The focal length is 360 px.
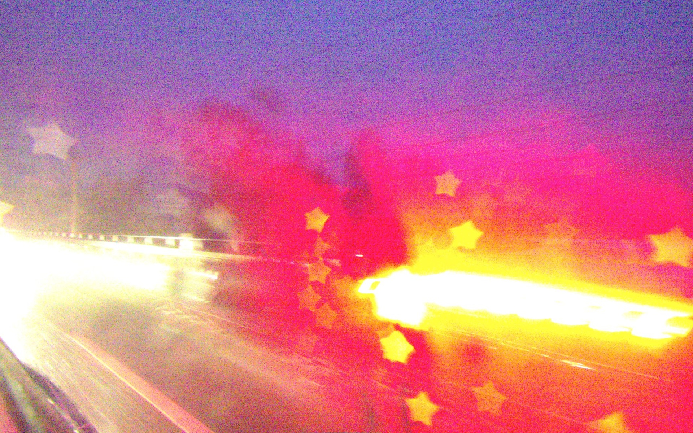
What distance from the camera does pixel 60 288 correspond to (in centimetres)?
858

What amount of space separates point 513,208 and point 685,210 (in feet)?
2.58

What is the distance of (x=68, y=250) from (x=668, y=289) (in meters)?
29.7

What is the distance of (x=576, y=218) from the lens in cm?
203

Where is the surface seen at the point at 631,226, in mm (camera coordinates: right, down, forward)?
(1526, 57, 1891)

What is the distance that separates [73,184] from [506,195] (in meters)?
35.6

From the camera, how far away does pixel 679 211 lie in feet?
5.70

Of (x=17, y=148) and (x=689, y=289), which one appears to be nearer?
(x=689, y=289)

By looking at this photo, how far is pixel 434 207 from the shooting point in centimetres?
315

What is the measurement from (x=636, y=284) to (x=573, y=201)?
55 centimetres

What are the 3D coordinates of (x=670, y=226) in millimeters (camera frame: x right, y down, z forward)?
(1604, 50, 1756)

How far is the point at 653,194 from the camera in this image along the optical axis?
195 cm

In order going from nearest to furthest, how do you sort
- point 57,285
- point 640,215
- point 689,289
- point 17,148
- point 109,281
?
point 689,289, point 640,215, point 17,148, point 57,285, point 109,281

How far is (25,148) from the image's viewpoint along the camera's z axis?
10.1 ft

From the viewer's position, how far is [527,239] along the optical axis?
2230 millimetres

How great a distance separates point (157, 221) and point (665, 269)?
77.8 m

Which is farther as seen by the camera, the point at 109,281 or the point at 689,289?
the point at 109,281

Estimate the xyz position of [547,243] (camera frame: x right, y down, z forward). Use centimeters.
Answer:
(117, 15, 204)

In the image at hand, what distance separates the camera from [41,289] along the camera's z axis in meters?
8.31

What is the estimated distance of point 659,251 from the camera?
5.80ft

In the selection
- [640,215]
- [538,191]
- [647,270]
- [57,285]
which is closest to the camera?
[647,270]

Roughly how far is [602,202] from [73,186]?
36042 millimetres

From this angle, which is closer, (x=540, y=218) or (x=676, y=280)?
(x=676, y=280)
